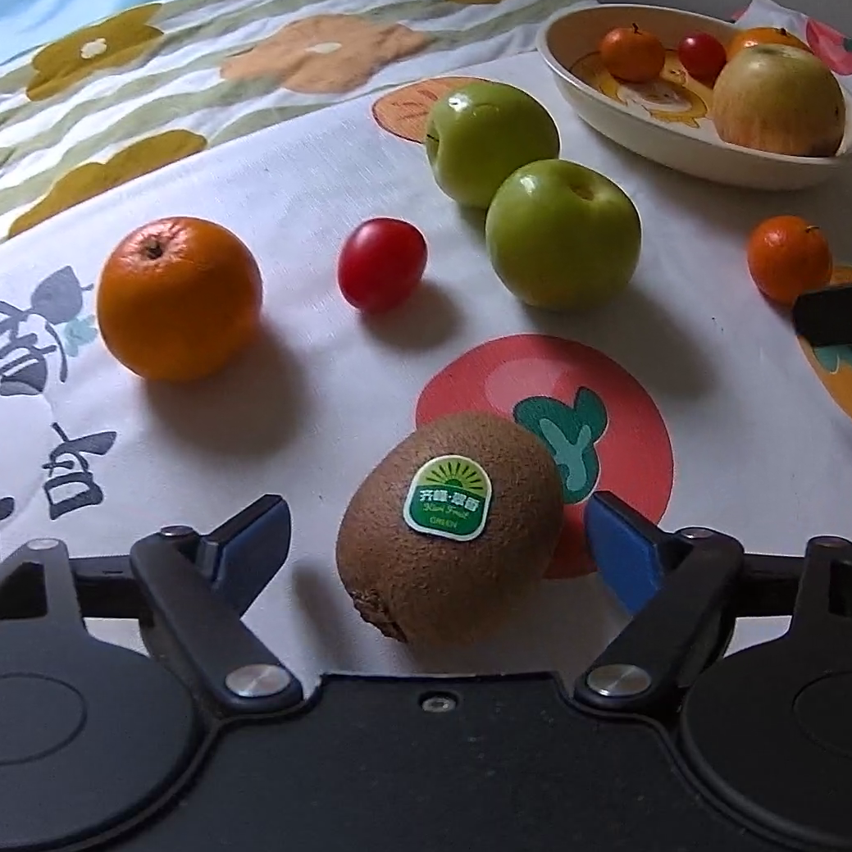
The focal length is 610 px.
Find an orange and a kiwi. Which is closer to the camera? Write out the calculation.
Orange: pixel (178, 306), depth ≈ 17.6 cm
Kiwi: pixel (433, 587), depth ≈ 12.3 cm
Depths: 12.3 < 17.6
Closer: kiwi
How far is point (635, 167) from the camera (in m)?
0.275
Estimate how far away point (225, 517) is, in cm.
16.9
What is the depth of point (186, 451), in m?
0.182
